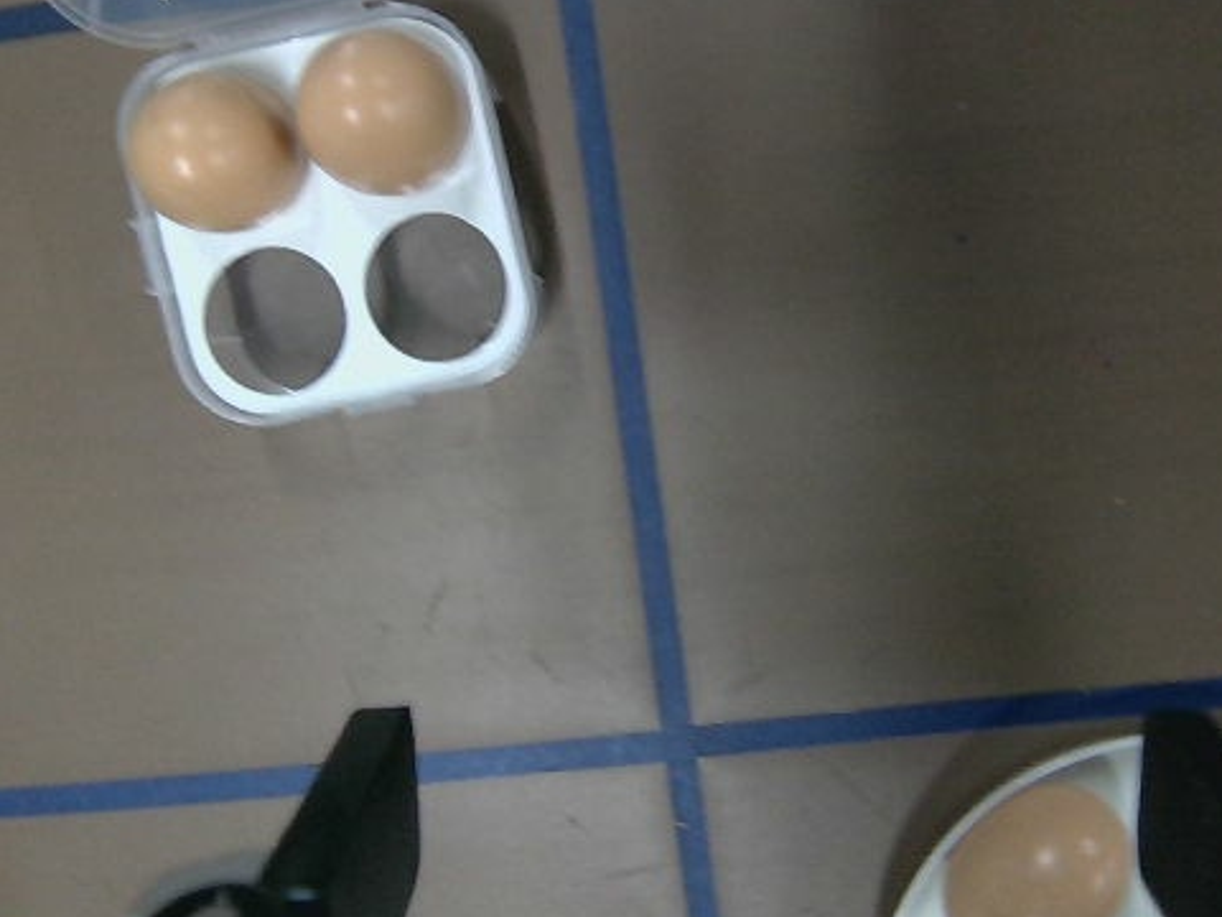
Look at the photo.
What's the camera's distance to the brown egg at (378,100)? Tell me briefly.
The distance between the lens and the brown egg at (378,100) is 29.5 centimetres.

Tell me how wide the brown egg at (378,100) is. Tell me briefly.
For the brown egg at (378,100), the width is 4.2 centimetres.

